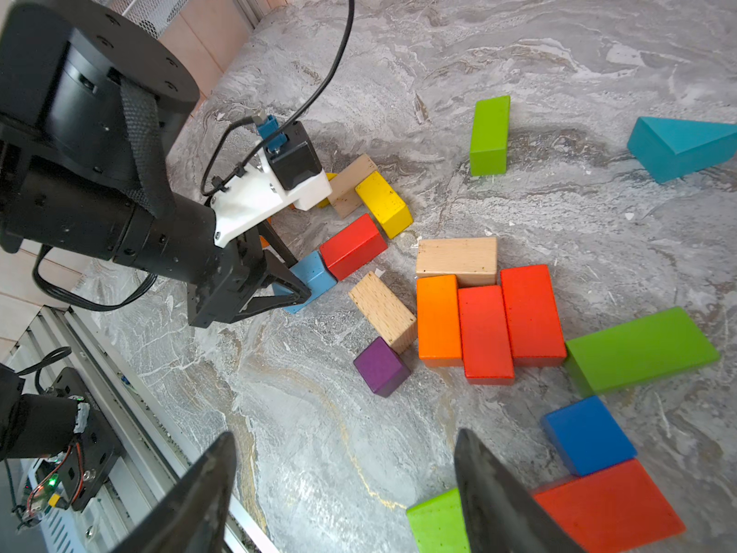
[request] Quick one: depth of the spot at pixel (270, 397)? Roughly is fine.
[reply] 29 centimetres
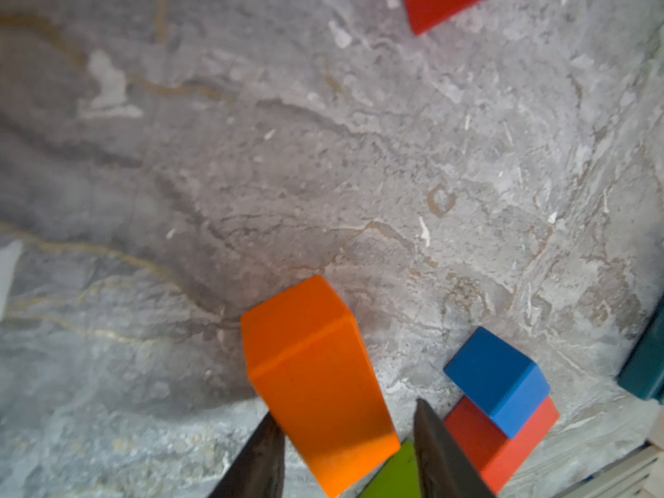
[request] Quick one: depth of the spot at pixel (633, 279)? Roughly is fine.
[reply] 18 centimetres
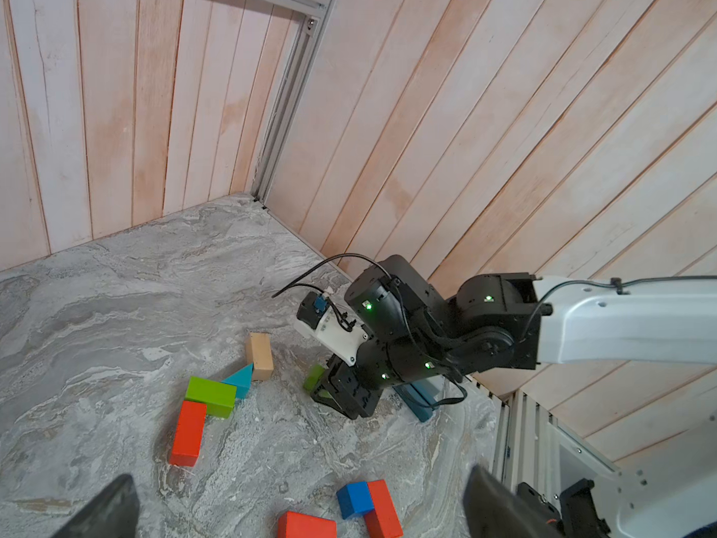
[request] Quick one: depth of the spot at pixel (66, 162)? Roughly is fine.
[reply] 39 centimetres
